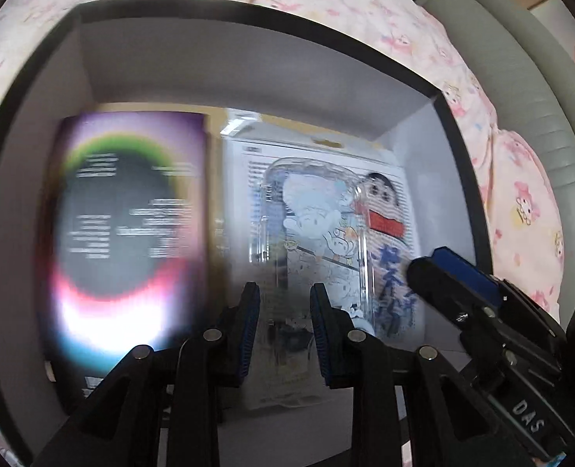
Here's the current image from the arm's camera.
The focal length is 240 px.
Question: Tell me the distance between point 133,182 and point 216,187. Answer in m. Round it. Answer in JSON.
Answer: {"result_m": 0.05}

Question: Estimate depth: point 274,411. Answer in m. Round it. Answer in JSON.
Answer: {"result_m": 0.11}

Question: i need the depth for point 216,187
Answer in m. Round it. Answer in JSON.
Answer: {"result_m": 0.13}

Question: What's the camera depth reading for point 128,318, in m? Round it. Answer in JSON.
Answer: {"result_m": 0.09}

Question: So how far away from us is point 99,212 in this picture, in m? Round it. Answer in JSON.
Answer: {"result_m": 0.09}

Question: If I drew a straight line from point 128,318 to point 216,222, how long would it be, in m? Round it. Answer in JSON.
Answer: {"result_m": 0.07}

